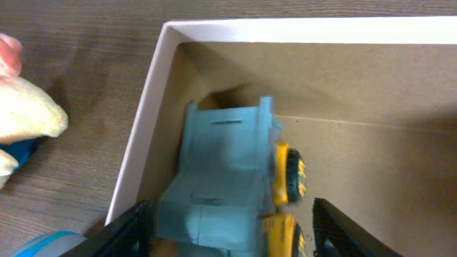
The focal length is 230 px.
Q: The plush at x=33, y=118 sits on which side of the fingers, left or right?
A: Left.
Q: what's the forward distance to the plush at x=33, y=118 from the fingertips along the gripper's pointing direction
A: Approximately 11.4cm.
